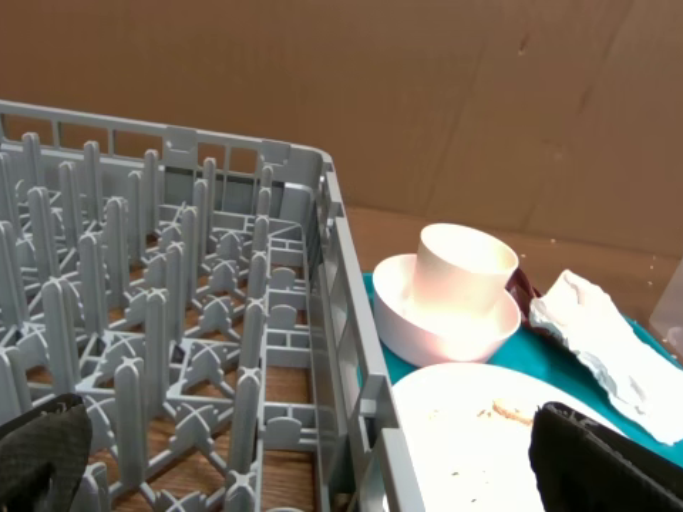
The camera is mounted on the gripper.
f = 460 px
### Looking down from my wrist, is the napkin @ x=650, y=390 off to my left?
nope

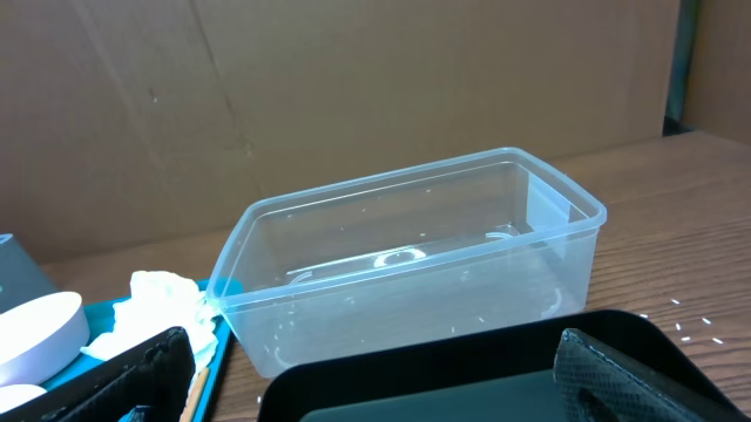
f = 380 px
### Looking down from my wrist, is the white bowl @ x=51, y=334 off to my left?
yep

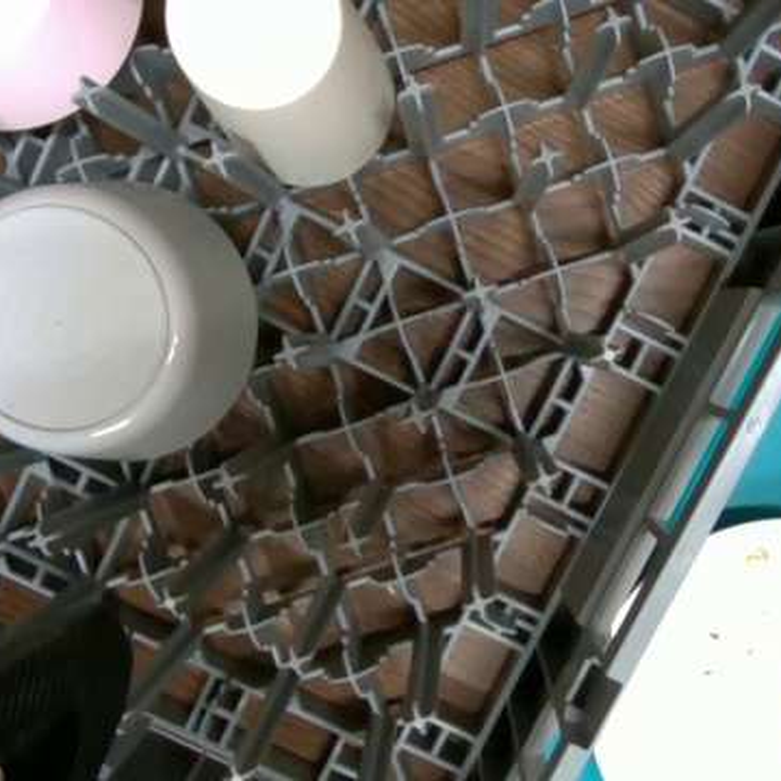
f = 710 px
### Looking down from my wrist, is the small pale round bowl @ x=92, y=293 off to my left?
yep

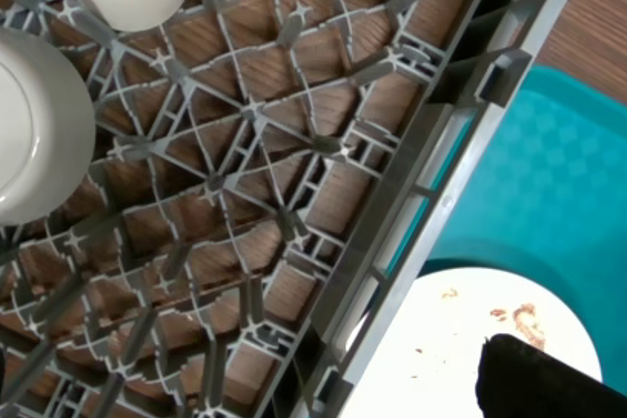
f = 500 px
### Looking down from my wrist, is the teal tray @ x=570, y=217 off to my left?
nope

